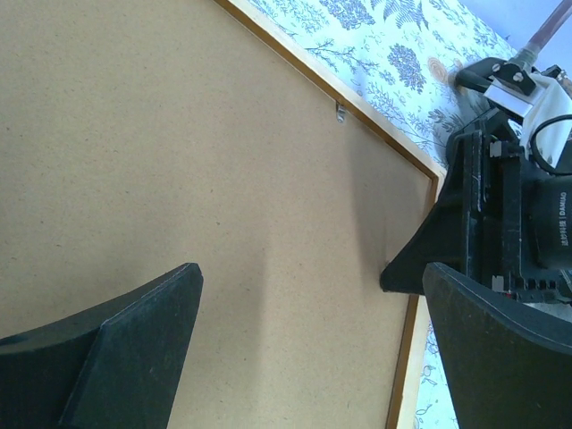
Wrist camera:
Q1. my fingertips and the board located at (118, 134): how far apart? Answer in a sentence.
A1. The distance from the fingertips to the board located at (118, 134) is 15.0 centimeters.

